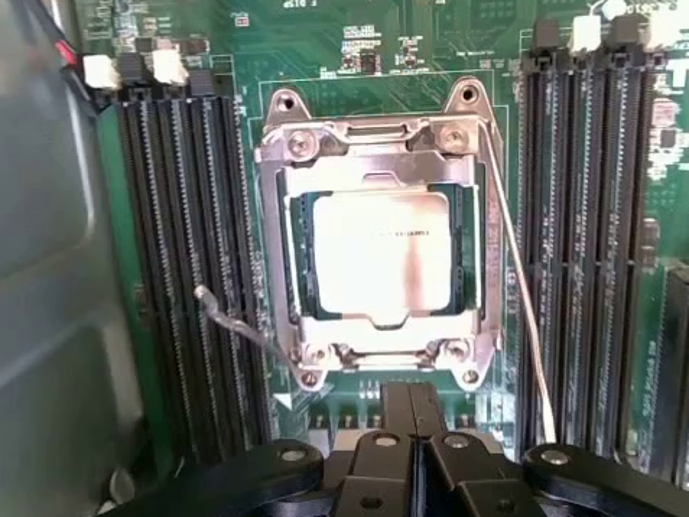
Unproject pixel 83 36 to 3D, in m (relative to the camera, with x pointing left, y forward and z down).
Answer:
(0.081, 0.176, -0.069)

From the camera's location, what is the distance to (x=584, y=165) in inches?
6.66

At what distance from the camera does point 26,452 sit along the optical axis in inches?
6.09

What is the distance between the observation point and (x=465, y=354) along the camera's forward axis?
0.619 feet

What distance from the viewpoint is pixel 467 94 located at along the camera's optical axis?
169mm

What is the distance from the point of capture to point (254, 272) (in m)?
0.193

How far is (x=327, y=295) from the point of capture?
7.40 inches

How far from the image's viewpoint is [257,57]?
0.172m

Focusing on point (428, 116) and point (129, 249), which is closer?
point (428, 116)

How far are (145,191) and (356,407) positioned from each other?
0.338ft

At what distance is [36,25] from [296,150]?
0.080m

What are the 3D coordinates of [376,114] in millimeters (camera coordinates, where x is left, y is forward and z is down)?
(-10, 174, -44)

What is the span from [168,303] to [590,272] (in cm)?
14.1

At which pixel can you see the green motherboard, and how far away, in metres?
(380, 20), 0.166 metres

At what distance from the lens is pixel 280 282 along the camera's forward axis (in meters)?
0.192

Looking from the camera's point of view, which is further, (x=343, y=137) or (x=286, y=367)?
(x=286, y=367)

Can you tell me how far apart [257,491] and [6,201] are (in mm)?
104

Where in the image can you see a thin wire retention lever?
(525,290)

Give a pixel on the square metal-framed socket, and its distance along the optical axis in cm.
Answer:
(282, 266), 19.0 cm
